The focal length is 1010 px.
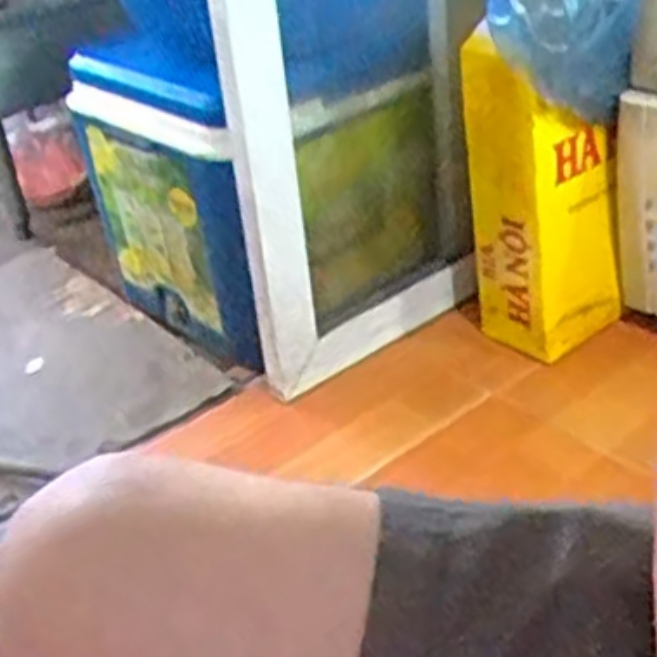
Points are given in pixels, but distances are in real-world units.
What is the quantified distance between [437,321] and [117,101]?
1.671 feet

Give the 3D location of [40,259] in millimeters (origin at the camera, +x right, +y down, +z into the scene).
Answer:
(-453, -109, 1581)

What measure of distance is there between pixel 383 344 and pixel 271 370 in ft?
0.515

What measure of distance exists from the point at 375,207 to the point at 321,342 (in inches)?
7.42

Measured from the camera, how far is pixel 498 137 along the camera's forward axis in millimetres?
1141

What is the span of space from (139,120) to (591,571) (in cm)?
102.8

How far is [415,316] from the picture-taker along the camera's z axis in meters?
1.327

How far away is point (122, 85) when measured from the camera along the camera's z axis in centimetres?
128.4

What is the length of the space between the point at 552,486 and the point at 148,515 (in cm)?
76.8

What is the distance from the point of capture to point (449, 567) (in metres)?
0.413

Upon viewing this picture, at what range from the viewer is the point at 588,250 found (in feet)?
4.019

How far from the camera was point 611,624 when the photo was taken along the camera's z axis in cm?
41.4

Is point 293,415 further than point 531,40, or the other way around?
point 293,415

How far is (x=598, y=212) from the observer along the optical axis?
121.6 cm

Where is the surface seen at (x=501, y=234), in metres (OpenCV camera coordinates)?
(0.208, -0.112, 1.208)

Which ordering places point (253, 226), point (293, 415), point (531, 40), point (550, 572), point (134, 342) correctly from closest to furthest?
1. point (550, 572)
2. point (531, 40)
3. point (253, 226)
4. point (293, 415)
5. point (134, 342)

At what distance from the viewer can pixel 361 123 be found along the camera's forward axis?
4.057 ft

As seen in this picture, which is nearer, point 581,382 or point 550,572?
point 550,572

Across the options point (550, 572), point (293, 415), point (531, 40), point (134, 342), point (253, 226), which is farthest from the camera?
point (134, 342)

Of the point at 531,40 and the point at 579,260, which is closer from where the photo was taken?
the point at 531,40

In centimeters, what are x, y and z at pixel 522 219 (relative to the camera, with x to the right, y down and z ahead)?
(22.4, -12.6, 116.5)

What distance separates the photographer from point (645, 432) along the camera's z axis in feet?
3.716

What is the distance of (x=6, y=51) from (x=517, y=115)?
2.770 feet
